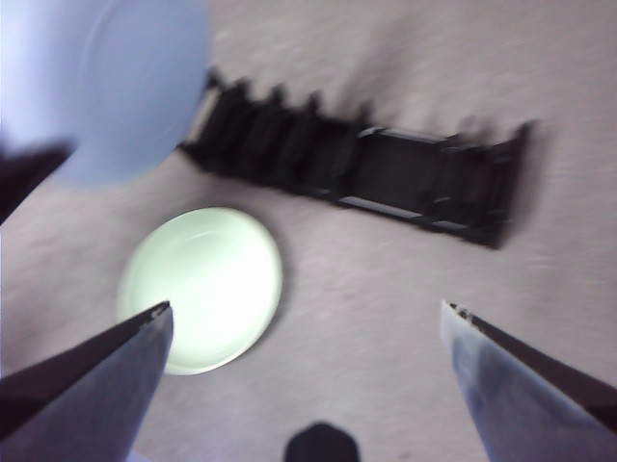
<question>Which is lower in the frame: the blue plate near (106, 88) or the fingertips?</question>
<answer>In the frame, the fingertips appear lower than the blue plate near (106, 88).</answer>
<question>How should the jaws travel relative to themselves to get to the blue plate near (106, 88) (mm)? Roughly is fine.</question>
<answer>137 millimetres left, 56 millimetres up and 186 millimetres forward in the gripper frame.</answer>
